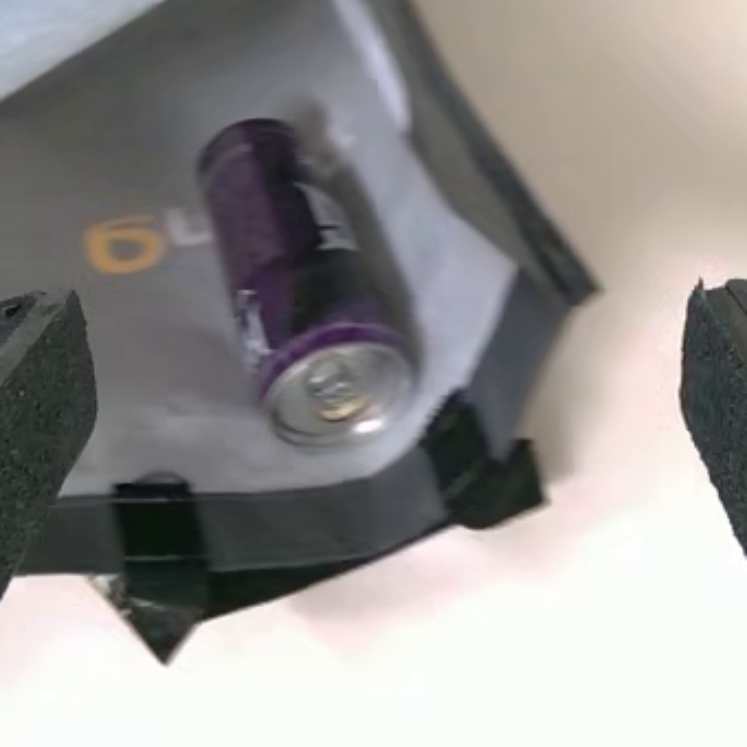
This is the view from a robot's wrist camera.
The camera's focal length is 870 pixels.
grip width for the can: 5.3 cm
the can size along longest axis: 14.9 cm
